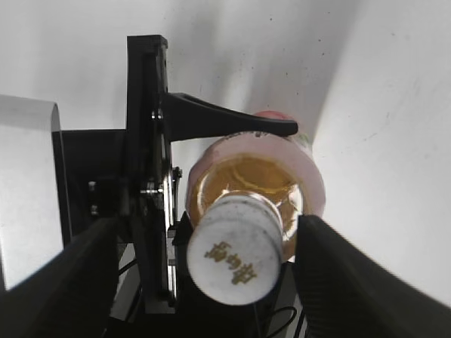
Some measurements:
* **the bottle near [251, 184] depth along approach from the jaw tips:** 0.026 meters
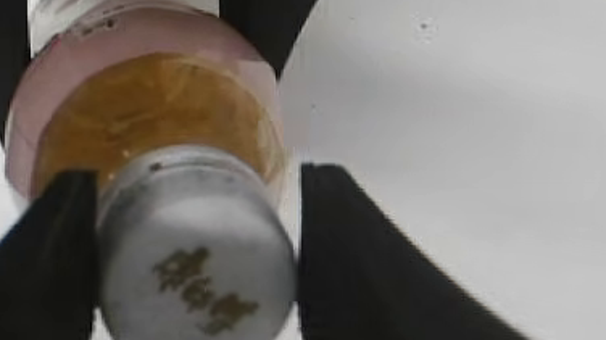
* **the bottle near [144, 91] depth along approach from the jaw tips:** 0.029 meters
